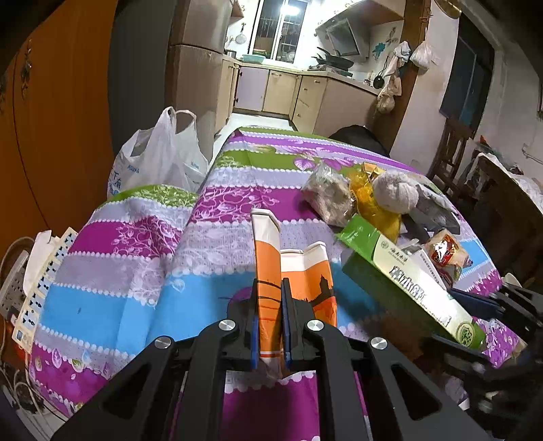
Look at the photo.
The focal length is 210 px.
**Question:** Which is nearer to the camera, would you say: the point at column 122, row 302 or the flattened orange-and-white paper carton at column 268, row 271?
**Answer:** the flattened orange-and-white paper carton at column 268, row 271

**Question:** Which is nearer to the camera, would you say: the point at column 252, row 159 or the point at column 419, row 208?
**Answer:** the point at column 419, row 208

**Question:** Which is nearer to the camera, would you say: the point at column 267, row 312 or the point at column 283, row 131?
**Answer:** the point at column 267, row 312

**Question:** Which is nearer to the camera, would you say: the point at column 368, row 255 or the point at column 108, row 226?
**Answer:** the point at column 368, row 255

